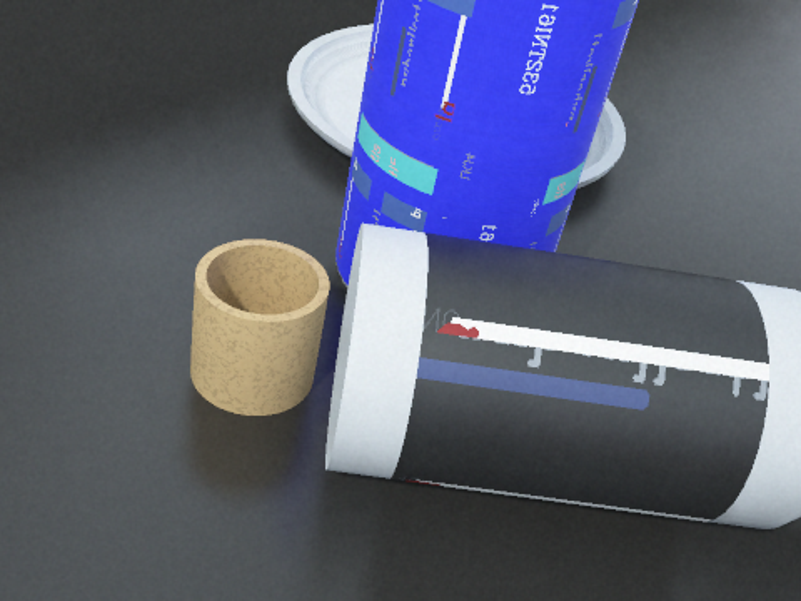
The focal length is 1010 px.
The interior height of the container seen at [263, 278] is 2.9 cm.
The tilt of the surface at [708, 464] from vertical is 11 deg.
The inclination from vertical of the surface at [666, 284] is 82 deg.
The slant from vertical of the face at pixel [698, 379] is 47 deg.
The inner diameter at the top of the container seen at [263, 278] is 2.9 cm.
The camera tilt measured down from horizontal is 37 deg.
